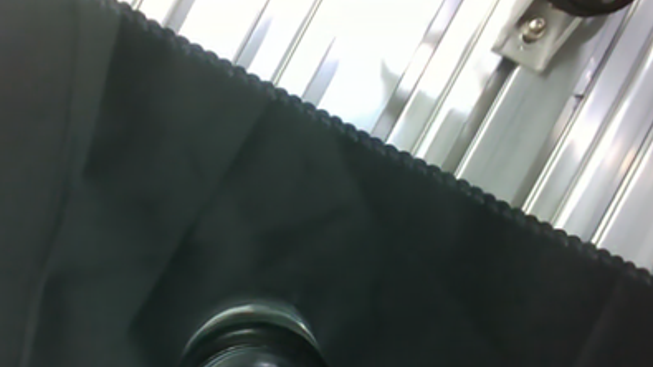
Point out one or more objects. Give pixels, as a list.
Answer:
- round jar (250,326)

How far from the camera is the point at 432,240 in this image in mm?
387

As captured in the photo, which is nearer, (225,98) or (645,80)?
(225,98)

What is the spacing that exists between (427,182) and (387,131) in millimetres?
33

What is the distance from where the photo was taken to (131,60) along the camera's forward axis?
0.370 metres

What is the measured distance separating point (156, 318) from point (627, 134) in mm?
261

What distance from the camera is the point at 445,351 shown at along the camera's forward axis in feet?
1.272

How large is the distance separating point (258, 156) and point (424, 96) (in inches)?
3.57

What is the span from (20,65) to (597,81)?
0.966ft

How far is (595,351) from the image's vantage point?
397 millimetres

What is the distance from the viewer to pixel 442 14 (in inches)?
15.46

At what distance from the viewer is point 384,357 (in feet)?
1.260

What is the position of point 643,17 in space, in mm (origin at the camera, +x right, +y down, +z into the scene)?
(163, -86, 405)

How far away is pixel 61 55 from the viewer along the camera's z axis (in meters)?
0.366

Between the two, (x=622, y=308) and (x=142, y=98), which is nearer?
(x=142, y=98)

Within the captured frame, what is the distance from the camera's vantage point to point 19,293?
0.363m

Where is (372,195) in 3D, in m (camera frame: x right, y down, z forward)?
(0.024, 0.006, 0.384)
